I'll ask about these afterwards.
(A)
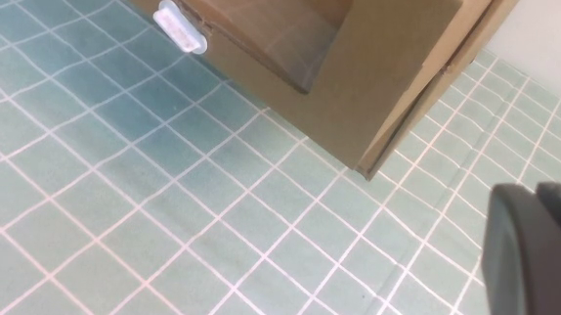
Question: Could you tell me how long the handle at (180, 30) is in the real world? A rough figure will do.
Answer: 0.04 meters.

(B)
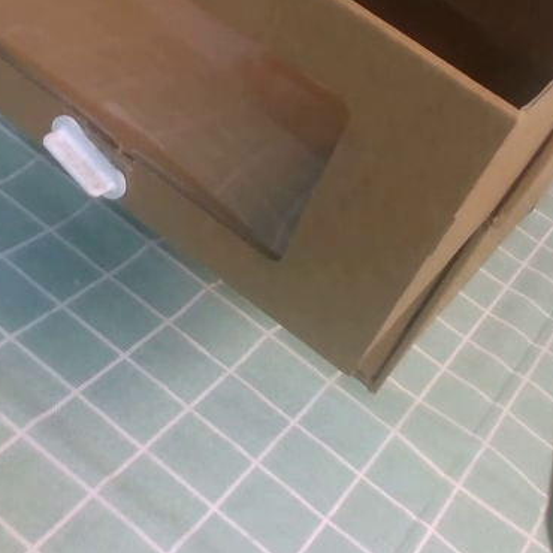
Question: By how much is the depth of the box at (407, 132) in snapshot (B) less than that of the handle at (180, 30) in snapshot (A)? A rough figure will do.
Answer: 0.07 meters.

